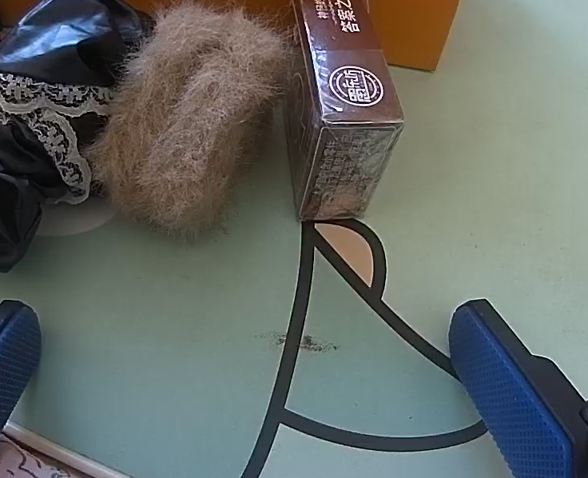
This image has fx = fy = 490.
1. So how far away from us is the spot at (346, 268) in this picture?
Looks like 13.0cm.
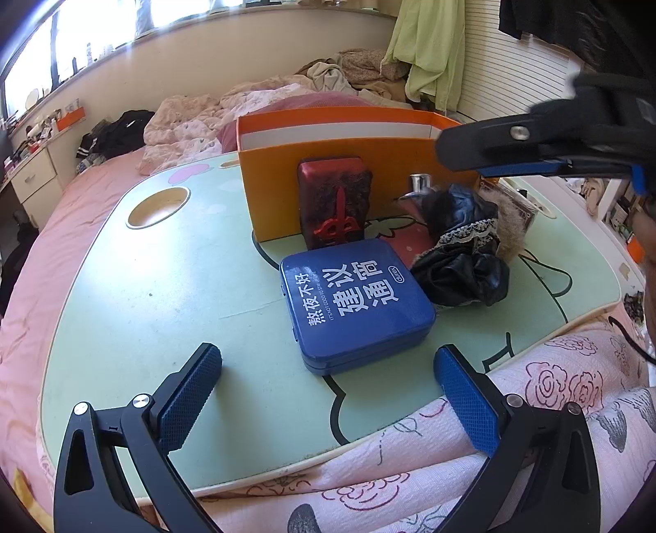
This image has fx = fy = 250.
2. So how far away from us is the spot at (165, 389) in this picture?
Looks like 7.0cm.
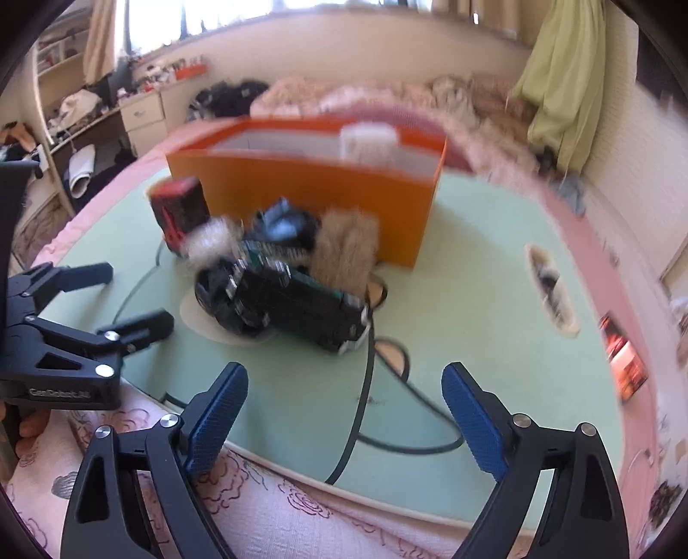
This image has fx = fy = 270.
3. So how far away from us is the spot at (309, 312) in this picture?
Looks like 11.1cm.
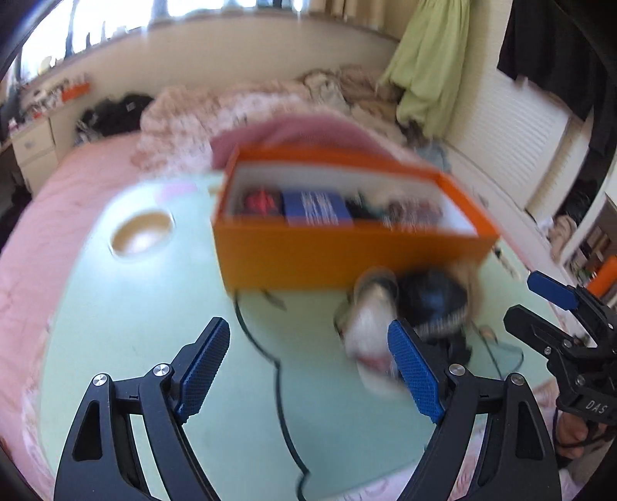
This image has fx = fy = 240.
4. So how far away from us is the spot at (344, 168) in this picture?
Looks like 23.7cm.
